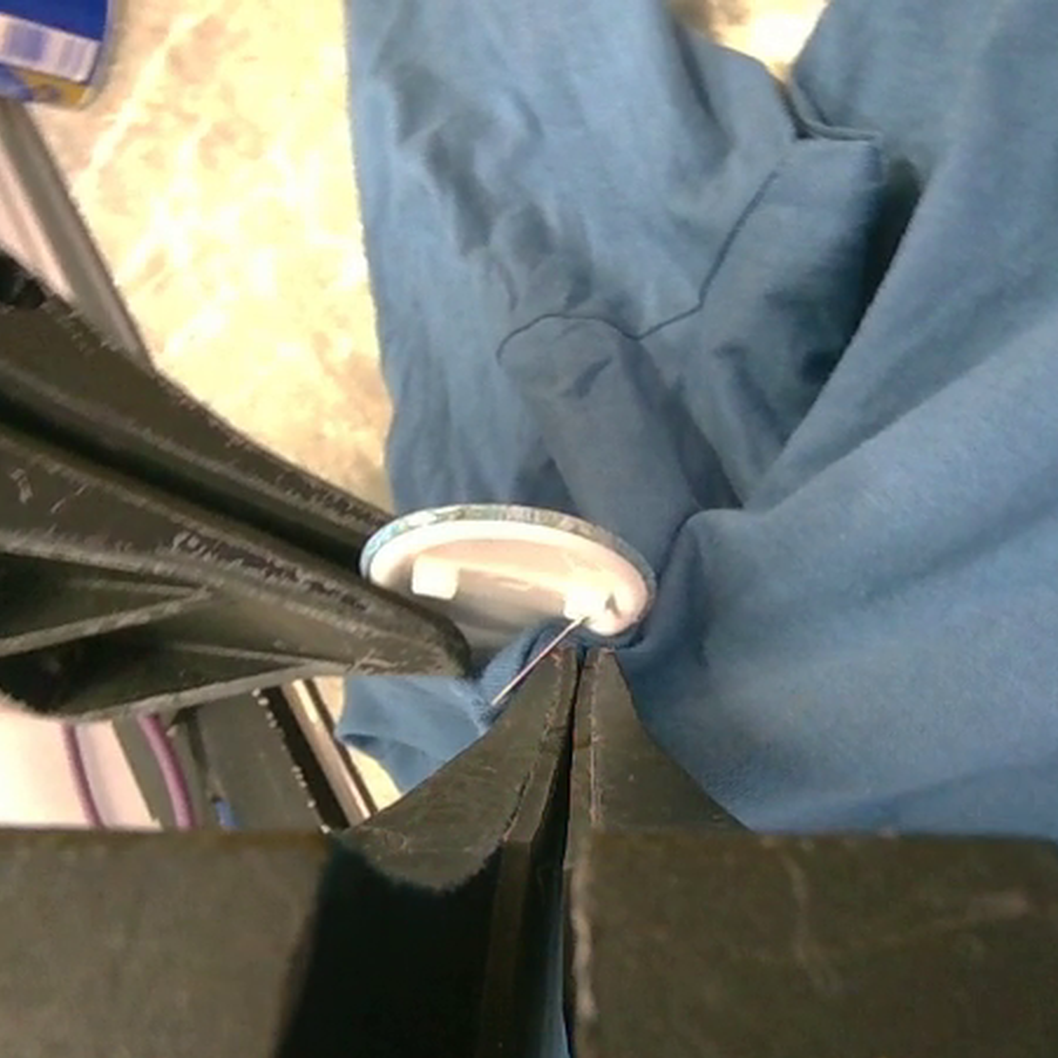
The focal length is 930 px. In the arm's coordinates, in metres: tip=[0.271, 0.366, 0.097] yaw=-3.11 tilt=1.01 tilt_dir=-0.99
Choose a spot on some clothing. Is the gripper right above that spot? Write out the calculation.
Clothing: pixel (937, 350)
Spot straight below the gripper: (743, 637)
Offset right in the picture: about 0.034 m
Offset up in the picture: about 0.055 m
Picture right, in the arm's axes = (cos(yaw), sin(yaw)) = (cos(-3.11), sin(-3.11)) = (-1.000, -0.032)
Picture up, in the arm's axes = (-sin(yaw), cos(yaw)) = (0.032, -1.000)
Move = offset right * picture right + offset up * picture up = 0.034 * (-1.000, -0.032) + 0.055 * (0.032, -1.000) = (-0.032, -0.056) m
Goal = tip + move = (0.271, 0.366) + (-0.032, -0.056) = (0.239, 0.310) m
Distance to move = sqrt((-0.032)^2 + (-0.056)^2) = 0.064 m
Lined up (within 0.02 m)? 0.064 >= 0.02, so no
